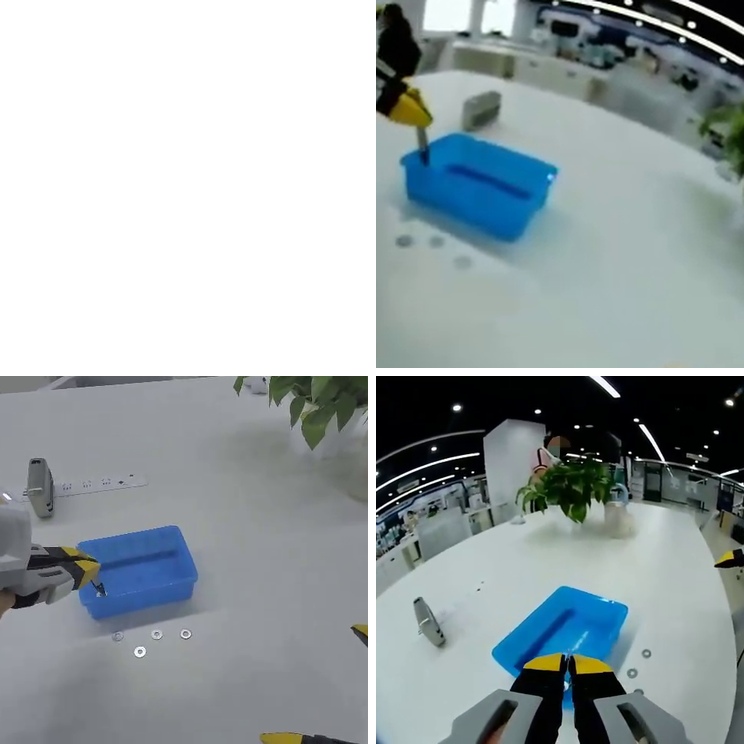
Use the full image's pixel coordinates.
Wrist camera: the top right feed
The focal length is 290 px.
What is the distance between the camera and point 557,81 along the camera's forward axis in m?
2.673

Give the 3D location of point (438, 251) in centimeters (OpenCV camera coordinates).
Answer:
(-12.3, 6.7, 26.7)

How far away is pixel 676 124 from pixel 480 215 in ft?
4.718

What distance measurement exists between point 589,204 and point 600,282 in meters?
0.157

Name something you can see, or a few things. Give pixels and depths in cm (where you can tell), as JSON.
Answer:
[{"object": "tweezers", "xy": [422, 148], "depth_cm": 29.9}, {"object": "container", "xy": [478, 183]}]

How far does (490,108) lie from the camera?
59.6cm

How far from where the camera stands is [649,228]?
1.407 feet

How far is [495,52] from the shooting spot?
3.088 m

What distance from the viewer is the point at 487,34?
470.9 cm

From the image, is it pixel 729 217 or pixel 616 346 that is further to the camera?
pixel 729 217

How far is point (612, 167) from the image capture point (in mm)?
594

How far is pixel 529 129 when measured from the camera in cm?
66.4

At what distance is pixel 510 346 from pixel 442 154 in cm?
28.8

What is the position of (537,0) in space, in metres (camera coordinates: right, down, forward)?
(-0.221, -3.609, 4.822)

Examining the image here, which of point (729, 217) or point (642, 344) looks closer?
point (642, 344)

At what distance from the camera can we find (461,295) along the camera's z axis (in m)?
0.231

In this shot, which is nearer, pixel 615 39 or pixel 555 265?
pixel 555 265

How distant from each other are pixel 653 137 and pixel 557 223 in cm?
72.6
